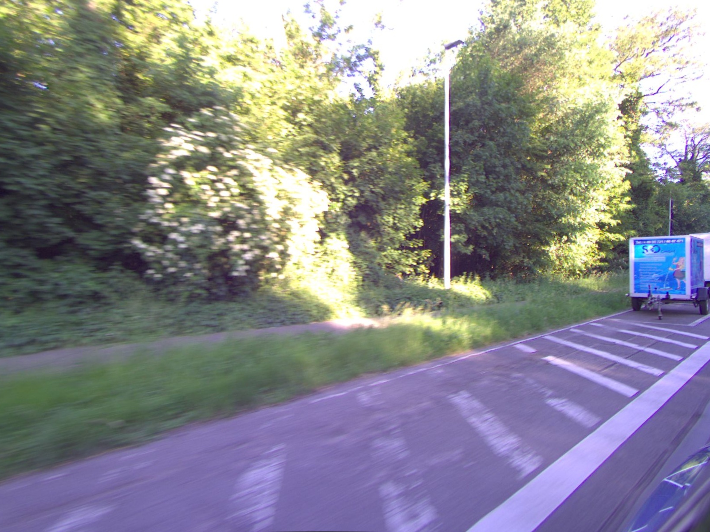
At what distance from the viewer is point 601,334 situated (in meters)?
9.19

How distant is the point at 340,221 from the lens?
14689 mm

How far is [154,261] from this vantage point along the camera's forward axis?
8.51 meters

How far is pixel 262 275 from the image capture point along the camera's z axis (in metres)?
10.7

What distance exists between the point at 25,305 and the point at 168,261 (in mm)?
2452

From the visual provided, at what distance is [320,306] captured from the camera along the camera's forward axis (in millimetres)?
11139

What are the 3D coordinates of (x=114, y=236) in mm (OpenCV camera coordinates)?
(-4607, -535, 8127)

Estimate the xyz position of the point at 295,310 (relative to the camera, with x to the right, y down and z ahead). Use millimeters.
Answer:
(-1395, 1001, 10212)

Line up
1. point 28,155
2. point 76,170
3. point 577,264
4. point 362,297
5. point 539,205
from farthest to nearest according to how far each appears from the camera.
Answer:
point 577,264 → point 539,205 → point 362,297 → point 76,170 → point 28,155

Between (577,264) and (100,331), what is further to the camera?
(577,264)

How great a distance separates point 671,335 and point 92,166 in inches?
456

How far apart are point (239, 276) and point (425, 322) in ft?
14.0

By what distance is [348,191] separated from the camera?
1441 cm

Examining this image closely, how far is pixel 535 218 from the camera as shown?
22921mm

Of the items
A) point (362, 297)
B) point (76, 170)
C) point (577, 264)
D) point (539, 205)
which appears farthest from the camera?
point (577, 264)

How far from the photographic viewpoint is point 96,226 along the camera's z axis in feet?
28.3

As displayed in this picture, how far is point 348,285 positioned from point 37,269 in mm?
8425

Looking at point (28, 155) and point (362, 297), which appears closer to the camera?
point (28, 155)

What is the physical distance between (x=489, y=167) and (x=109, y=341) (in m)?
17.6

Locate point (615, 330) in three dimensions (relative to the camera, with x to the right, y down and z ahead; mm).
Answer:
(5396, 1302, 9597)

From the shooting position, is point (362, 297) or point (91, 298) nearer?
point (91, 298)

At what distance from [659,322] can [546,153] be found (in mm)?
14319

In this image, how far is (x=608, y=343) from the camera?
321 inches
